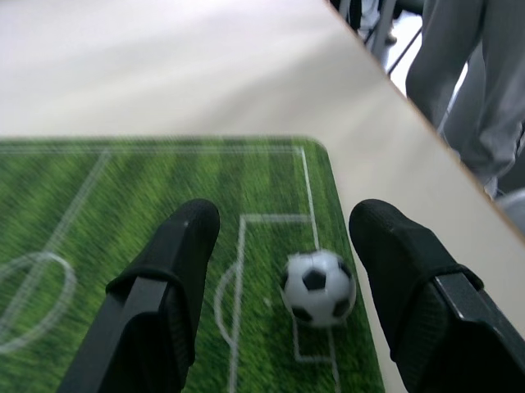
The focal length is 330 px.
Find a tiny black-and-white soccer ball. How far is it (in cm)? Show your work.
Position in the image: (317, 282)
Opposite edges: (312, 252), (325, 327)
Span in the image = sqrt((325 - 312)^2 + (327 - 252)^2) = 76 px
True span: about 2.4 cm
Depth = focal length * true span / span in the image = 330 * 2.4 / 76 = 10.4 cm
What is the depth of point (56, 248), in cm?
13.6
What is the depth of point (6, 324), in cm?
11.2
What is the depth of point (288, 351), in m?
0.101
